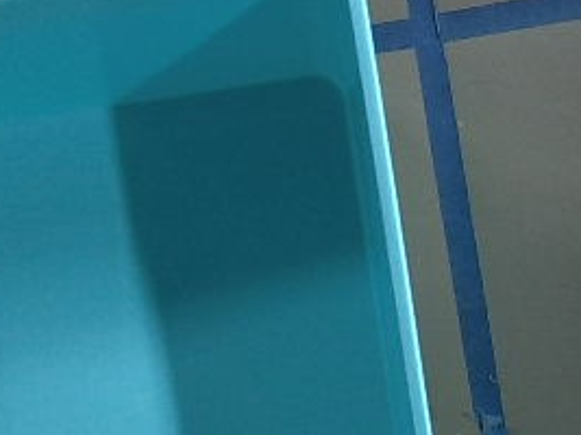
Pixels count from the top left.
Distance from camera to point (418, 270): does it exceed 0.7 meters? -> no
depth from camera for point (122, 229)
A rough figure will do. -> 0.35 meters
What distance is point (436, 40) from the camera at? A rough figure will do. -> 0.35 meters
